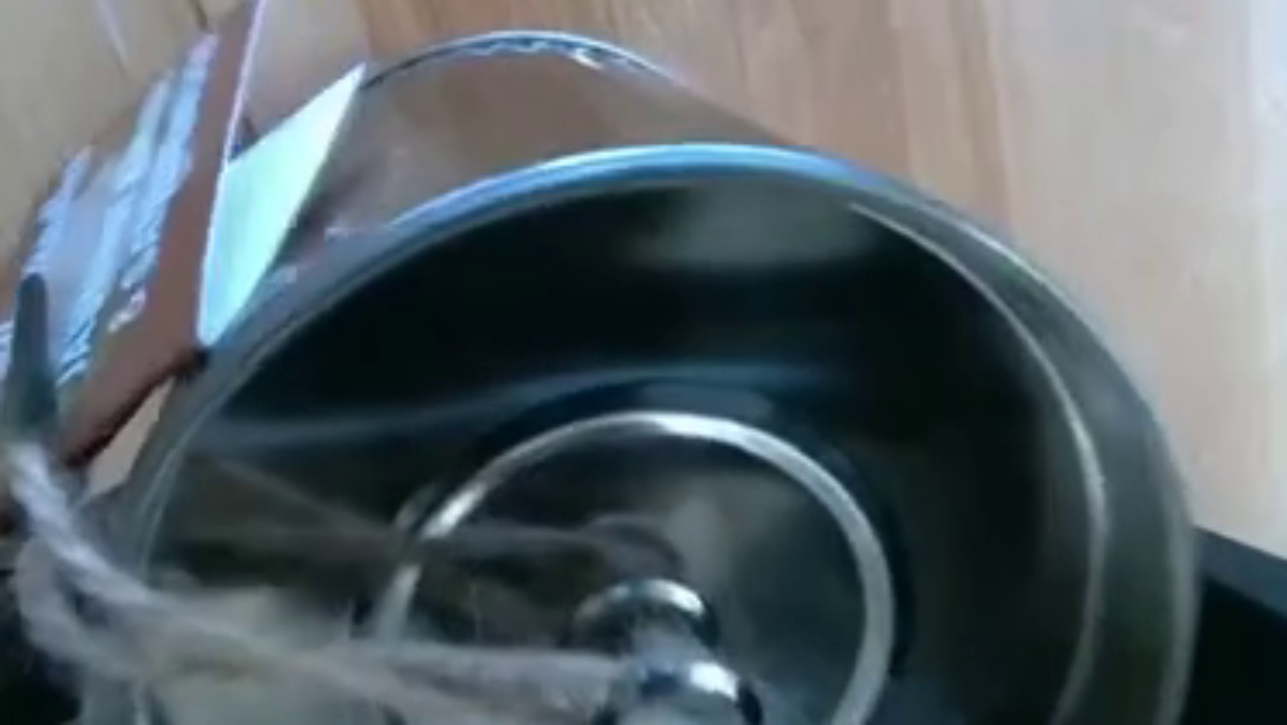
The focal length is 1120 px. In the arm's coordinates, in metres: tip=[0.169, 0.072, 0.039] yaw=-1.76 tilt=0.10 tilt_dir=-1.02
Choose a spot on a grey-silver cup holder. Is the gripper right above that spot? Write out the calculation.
Grey-silver cup holder: at (643, 605)
Going straight down, the gripper lands at: (619, 516)
Error right in the picture ≈ -0.004 m
Error up in the picture ≈ 0.010 m (measured in the arm's xy plane; from this camera angle, the point appears below the landing spot)
Picture right, in the arm's axes = (cos(yaw), sin(yaw)) = (cos(-1.76), sin(-1.76)) = (-0.188, -0.982)
Picture up, in the arm's axes = (-sin(yaw), cos(yaw)) = (0.982, -0.188)
Move = error right × picture right + error up × picture up = -0.004 × (-0.188, -0.982) + 0.010 × (0.982, -0.188) = (0.011, 0.002) m
Goal = tip + move = (0.169, 0.072) + (0.011, 0.002) = (0.180, 0.074) m
Length of the move = √(0.011² + 0.002²) = 0.011 m
Lined up (within 0.02 m)? 0.011 < 0.02, so yes
